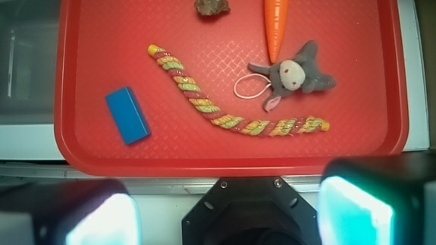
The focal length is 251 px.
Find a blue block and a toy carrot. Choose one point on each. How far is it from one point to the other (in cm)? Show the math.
Blue block: pixel (127, 115), depth ≈ 28.1 cm
Toy carrot: pixel (277, 4), depth ≈ 27.9 cm
Gap in the image plane ≈ 21.0 cm
Depth gap = 28.1 - 27.9 = 0.2 cm
Distance = sqrt(gap in the image plane^2 + depth gap^2) = sqrt(21.0^2 + 0.2^2) = 21.0 cm
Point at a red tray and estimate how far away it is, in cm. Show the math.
Position in the image: (227, 149)
Edges: (58, 51), (402, 51)
Span in pixels = 402 - 58 = 344 px
Physical span ≈ 41.3 cm
Distance = focal length * physical span / span in pixels = 251 * 41.3 / 344 = 30.1 cm
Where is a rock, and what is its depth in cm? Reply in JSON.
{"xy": [211, 1], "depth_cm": 27.7}
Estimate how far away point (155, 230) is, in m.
0.282
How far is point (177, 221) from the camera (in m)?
0.283
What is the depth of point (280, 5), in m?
0.278
